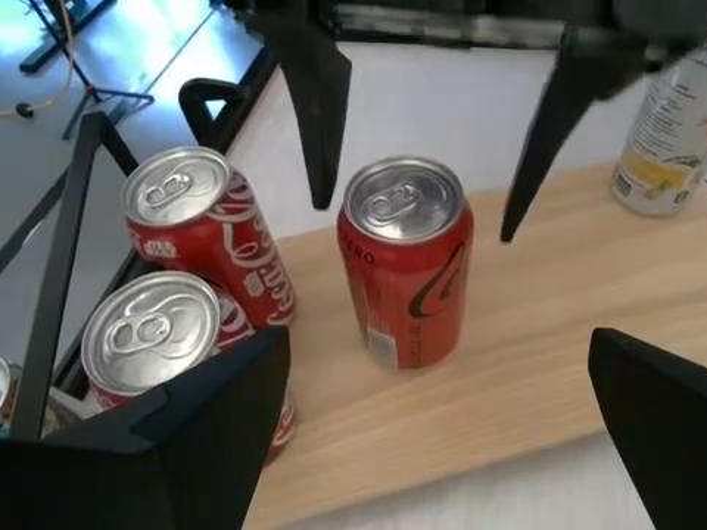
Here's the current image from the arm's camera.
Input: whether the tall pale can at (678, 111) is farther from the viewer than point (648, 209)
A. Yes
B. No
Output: B
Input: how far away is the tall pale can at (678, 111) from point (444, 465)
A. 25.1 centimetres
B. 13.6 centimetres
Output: A
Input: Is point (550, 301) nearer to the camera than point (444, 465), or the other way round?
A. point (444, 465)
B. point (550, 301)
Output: A
